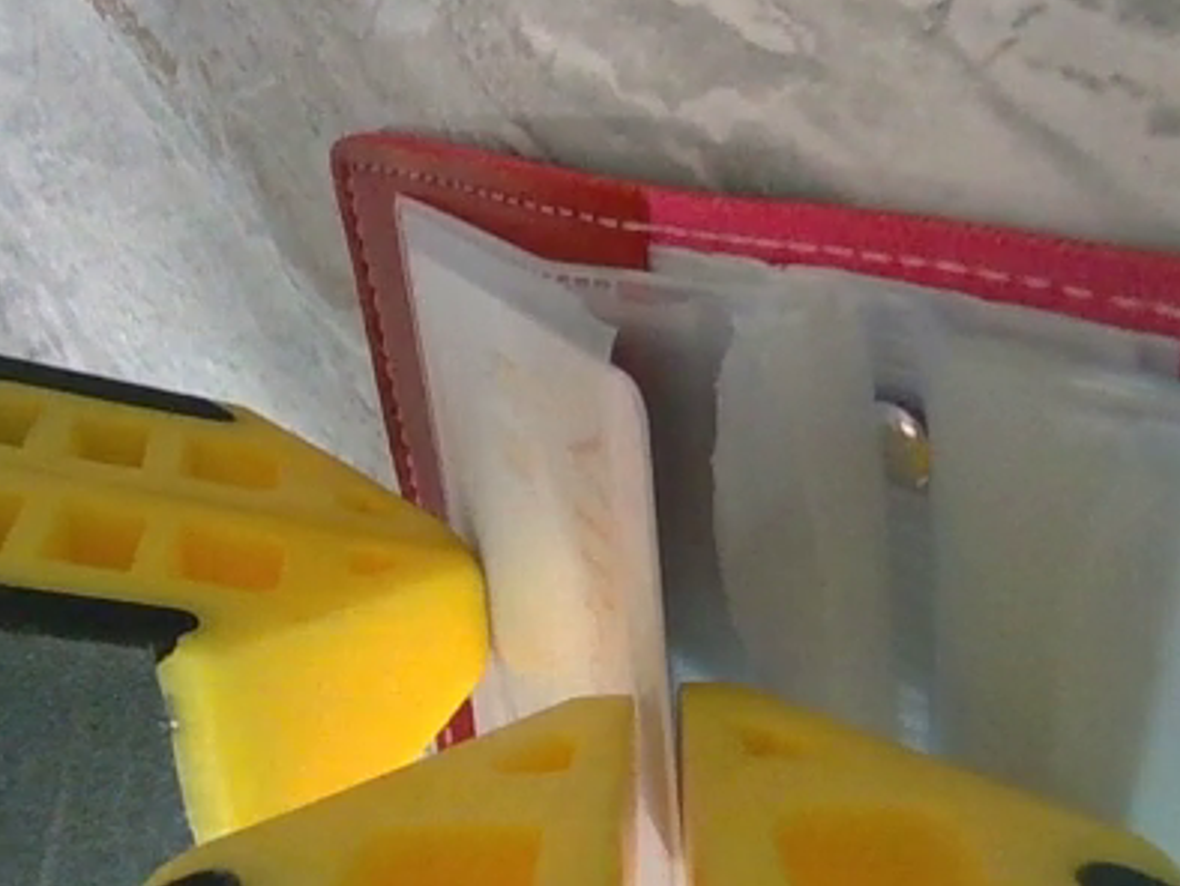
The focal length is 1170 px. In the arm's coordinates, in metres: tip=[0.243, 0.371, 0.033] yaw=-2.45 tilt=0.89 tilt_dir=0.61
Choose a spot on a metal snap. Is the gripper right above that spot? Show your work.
Metal snap: pixel (905, 444)
Spot straight below the gripper: (746, 689)
Gap right in the image ≈ 0.014 m
Gap up in the image ≈ 0.029 m
Image right, in the arm's axes = (cos(yaw), sin(yaw)) = (cos(-2.45), sin(-2.45)) = (-0.770, -0.638)
Image up, in the arm's axes = (-sin(yaw), cos(yaw)) = (0.638, -0.770)
Move = gap right × image right + gap up × image up = 0.014 × (-0.770, -0.638) + 0.029 × (0.638, -0.770) = (0.008, -0.031) m
Goal = tip + move = (0.243, 0.371) + (0.008, -0.031) = (0.251, 0.340) m
Distance to move = √(0.008² + (-0.031)²) = 0.032 m
Lined up (within 0.02 m)? 0.032 ≥ 0.02, so no
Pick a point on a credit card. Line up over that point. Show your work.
Credit card: pixel (582, 480)
Spot straight below the gripper: (746, 689)
Gap right in the image ≈ -0.016 m
Gap up in the image ≈ 0.016 m
Image right, in the arm's axes = (cos(yaw), sin(yaw)) = (cos(-2.45), sin(-2.45)) = (-0.770, -0.638)
Image up, in the arm's axes = (-sin(yaw), cos(yaw)) = (0.638, -0.770)
Move = gap right × image right + gap up × image up = -0.016 × (-0.770, -0.638) + 0.016 × (0.638, -0.770) = (0.023, -0.002) m
Goal = tip + move = (0.243, 0.371) + (0.023, -0.002) = (0.266, 0.369) m
Distance to move = √(0.023² + (-0.002)²) = 0.023 m
Lined up before the move (within 0.02 m)? 0.023 ≥ 0.02, so no
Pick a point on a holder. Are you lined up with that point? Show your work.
Holder: pixel (492, 196)
Spot straight below the gripper: (746, 689)
Gap right in the image ≈ -0.037 m
Gap up in the image ≈ 0.036 m
Image right, in the arm's axes = (cos(yaw), sin(yaw)) = (cos(-2.45), sin(-2.45)) = (-0.770, -0.638)
Image up, in the arm's axes = (-sin(yaw), cos(yaw)) = (0.638, -0.770)
Move = gap right × image right + gap up × image up = -0.037 × (-0.770, -0.638) + 0.036 × (0.638, -0.770) = (0.051, -0.004) m
Goal = tip + move = (0.243, 0.371) + (0.051, -0.004) = (0.294, 0.367) m
Distance to move = √(0.051² + (-0.004)²) = 0.051 m
Lined up (within 0.02 m)? 0.051 ≥ 0.02, so no
